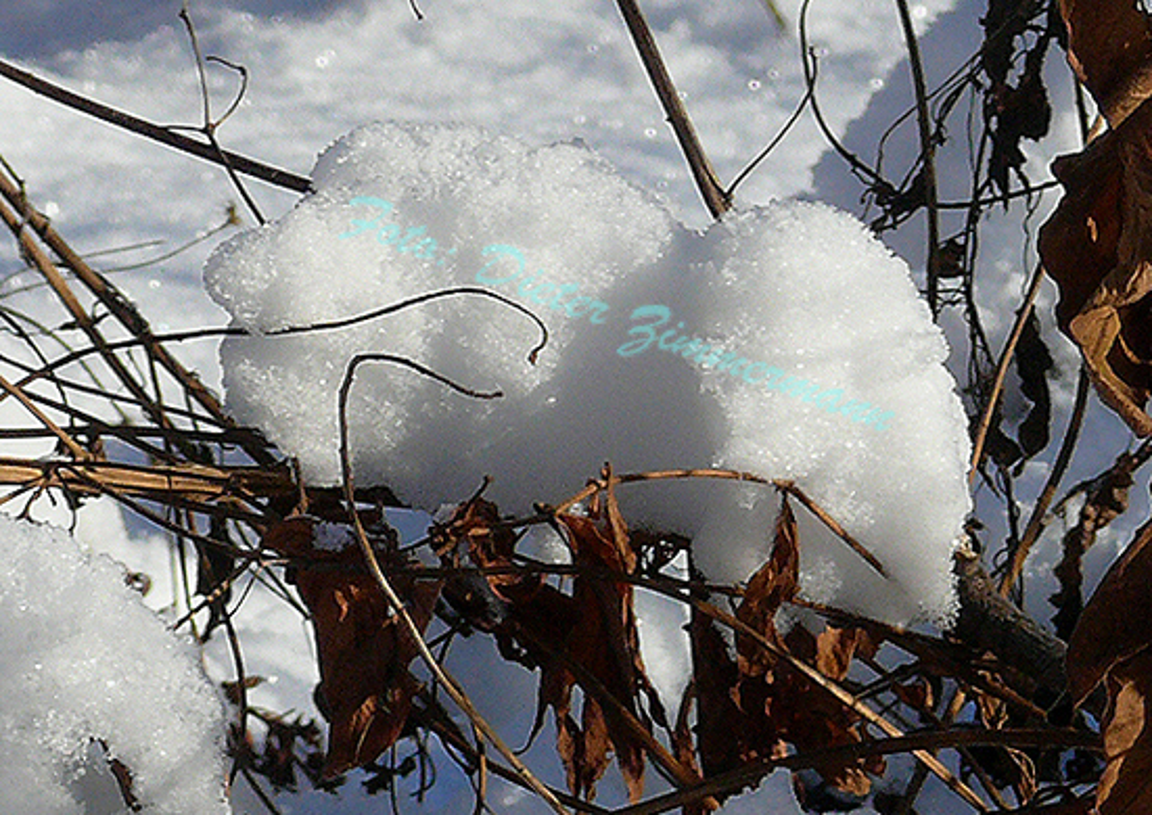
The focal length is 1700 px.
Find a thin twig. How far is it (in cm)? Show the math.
Location: (732, 477)
Opposite edges: (594, 481), (883, 565)
Span in pixels = √((883 - 594)² + (565 - 481)²) = 301 px
Actual span ≈ 8.7 cm
Depth = focal length × actual span / span in pixels = 1700 × 8.7 / 301 = 49.1 cm
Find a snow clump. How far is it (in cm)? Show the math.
Location: (613, 356)
Opposite edges: (218, 249), (964, 456)
Span in pixels = √((964 - 218)² + (456 - 249)²) = 774 px
Actual span ≈ 23.9 cm
Depth = focal length × actual span / span in pixels = 1700 × 23.9 / 774 = 52.5 cm
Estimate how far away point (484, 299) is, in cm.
53.3
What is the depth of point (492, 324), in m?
0.53
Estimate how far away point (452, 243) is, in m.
0.54
